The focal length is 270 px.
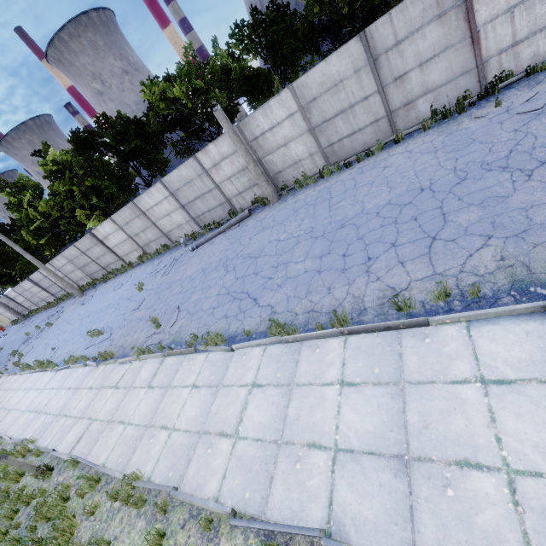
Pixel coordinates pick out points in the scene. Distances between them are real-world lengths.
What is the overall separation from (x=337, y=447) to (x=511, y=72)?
12.3m

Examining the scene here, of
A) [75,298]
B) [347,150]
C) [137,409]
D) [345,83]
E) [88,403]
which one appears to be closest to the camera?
[137,409]

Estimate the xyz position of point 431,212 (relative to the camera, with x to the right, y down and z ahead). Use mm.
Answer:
(3825, -1474, 6598)

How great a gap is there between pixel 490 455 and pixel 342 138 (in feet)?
37.9

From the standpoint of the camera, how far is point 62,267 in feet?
83.8

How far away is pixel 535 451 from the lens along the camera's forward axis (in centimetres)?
293

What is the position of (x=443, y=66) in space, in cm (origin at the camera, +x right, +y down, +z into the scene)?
(581, -706, 931)

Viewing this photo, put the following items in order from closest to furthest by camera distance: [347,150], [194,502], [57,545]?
[194,502] → [57,545] → [347,150]

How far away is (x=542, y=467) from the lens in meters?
2.83

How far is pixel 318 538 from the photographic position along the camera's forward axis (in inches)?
134

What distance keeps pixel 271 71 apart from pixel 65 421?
18.4 meters

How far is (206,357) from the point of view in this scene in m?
7.47

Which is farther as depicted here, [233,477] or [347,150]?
[347,150]

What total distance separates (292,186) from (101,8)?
106m

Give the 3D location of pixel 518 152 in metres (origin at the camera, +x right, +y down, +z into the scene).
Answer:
(5.75, -2.83, 6.39)

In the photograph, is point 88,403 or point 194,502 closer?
point 194,502

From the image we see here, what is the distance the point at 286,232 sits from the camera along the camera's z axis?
33.9ft

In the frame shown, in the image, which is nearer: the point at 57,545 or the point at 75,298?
the point at 57,545

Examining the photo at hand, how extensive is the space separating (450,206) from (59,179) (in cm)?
2762

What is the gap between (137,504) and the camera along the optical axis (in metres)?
5.19

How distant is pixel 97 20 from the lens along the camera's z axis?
75875mm

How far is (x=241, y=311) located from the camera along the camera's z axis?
812 centimetres

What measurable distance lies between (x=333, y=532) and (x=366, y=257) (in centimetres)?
517
